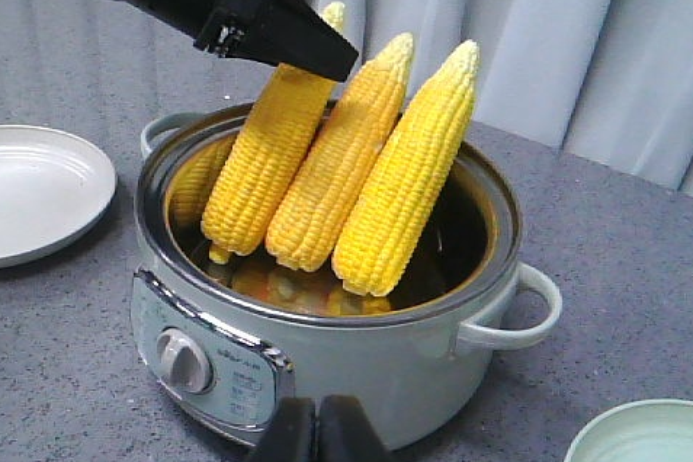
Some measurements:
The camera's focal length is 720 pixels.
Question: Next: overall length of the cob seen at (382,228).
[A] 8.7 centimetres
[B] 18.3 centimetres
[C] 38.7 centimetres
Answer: B

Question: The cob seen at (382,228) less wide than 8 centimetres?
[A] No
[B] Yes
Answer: B

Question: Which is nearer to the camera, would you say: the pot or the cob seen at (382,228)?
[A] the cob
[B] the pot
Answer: B

